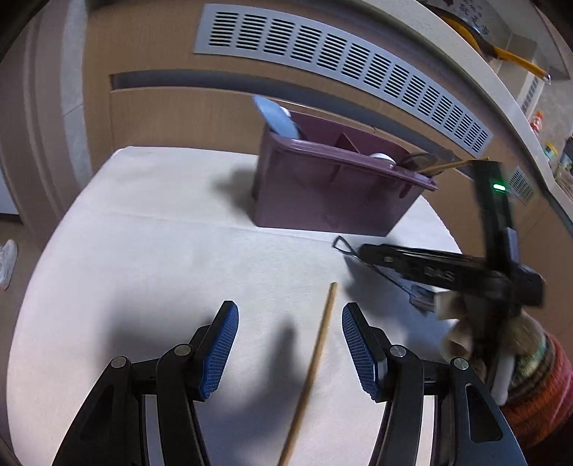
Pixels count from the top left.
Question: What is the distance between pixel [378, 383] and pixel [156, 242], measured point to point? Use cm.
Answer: 20.2

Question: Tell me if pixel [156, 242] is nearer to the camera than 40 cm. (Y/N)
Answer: Y

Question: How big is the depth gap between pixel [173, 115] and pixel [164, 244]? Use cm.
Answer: 9.4

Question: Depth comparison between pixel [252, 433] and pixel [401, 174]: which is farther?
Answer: pixel [401, 174]

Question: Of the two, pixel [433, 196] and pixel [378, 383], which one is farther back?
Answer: pixel [433, 196]

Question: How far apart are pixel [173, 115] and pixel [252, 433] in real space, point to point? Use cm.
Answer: 38.8

